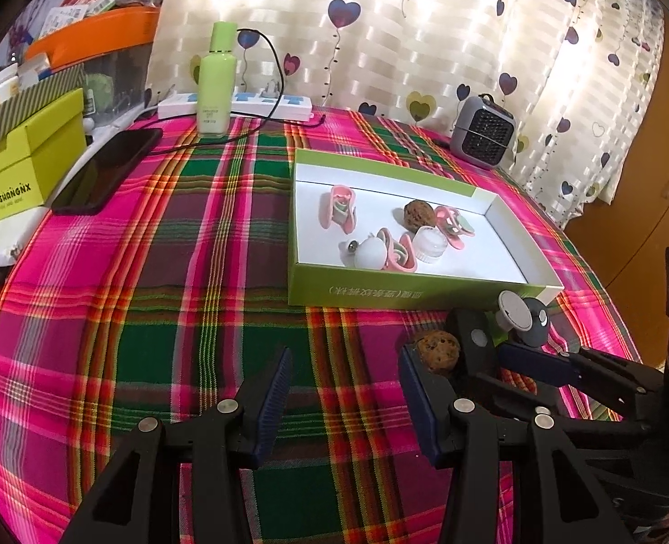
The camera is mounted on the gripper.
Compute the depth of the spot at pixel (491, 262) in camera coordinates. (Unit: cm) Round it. about 25 cm
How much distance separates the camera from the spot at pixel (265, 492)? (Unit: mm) about 93 mm
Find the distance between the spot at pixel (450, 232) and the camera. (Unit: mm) about 250 mm
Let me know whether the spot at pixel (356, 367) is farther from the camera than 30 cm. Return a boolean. false
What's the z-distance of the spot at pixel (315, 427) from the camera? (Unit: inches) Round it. about 5 in
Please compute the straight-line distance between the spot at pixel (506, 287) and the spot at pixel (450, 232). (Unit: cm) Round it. about 9 cm
